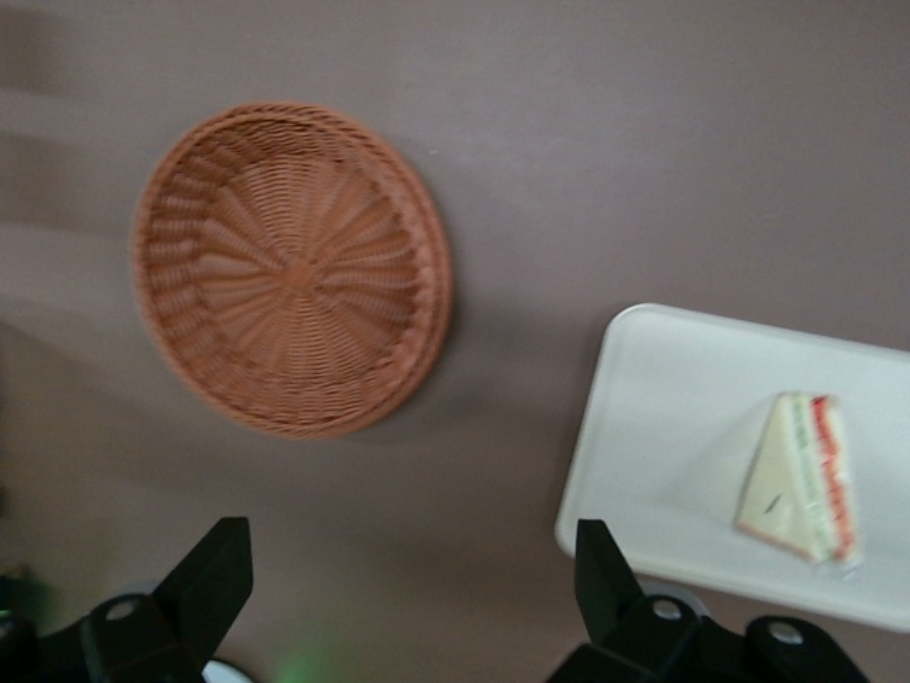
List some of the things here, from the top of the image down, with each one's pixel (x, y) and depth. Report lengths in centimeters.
- round wicker basket: [292, 268]; 51.8 cm
- white tray: [678, 403]; 51.6 cm

